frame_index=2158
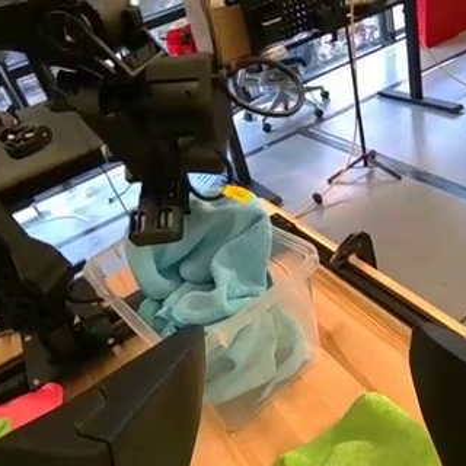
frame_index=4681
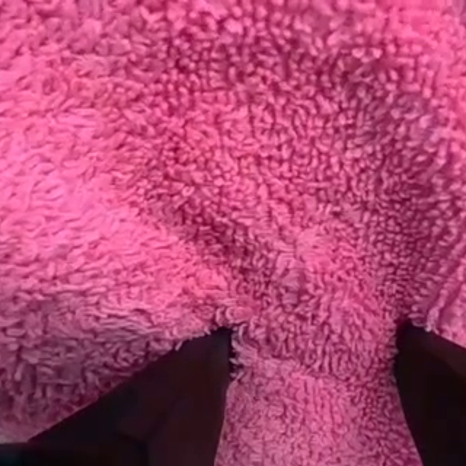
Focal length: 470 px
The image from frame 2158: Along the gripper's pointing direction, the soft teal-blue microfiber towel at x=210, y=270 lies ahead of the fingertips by 15 inches.
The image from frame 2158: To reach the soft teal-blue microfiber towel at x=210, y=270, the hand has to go left.
